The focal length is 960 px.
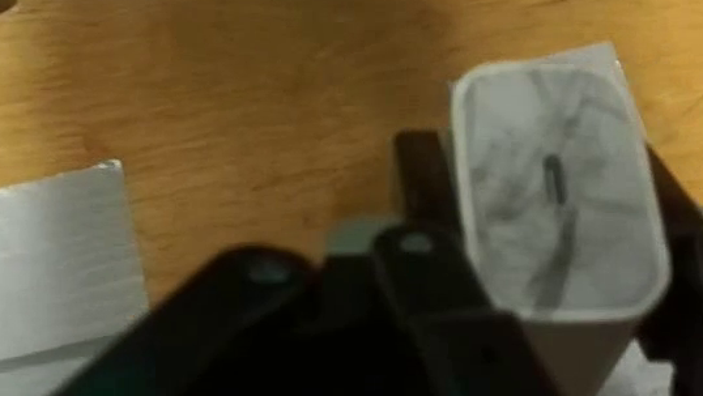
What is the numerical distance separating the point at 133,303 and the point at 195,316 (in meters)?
0.122

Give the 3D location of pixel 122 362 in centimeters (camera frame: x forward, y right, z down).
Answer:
(10.0, -2.4, 1.7)

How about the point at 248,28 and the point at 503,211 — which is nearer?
the point at 503,211

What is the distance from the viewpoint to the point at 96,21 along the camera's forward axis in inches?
9.79

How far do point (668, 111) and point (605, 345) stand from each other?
0.135 meters

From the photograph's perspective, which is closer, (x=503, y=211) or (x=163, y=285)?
(x=503, y=211)

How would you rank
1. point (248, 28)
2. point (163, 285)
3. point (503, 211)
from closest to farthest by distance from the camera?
1. point (503, 211)
2. point (163, 285)
3. point (248, 28)

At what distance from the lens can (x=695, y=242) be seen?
0.132m

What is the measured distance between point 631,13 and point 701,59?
22 millimetres

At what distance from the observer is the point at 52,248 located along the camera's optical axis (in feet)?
0.748

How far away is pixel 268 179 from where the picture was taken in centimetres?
23.9

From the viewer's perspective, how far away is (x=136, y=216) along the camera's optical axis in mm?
233

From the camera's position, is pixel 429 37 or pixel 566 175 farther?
pixel 429 37

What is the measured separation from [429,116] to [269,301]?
14.3 centimetres

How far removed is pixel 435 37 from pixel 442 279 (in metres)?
0.150

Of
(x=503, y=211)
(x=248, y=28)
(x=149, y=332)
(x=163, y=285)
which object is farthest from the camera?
(x=248, y=28)

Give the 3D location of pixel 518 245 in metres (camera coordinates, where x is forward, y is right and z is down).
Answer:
(0.136, 0.024, 0.007)

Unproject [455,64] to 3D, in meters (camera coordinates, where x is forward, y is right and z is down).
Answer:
(0.253, 0.028, -0.036)

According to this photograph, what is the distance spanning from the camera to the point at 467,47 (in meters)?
0.255

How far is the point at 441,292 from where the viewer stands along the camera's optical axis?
11.3 centimetres

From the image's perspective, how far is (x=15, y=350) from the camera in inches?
8.66

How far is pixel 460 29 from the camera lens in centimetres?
25.7

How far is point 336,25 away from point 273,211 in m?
0.055
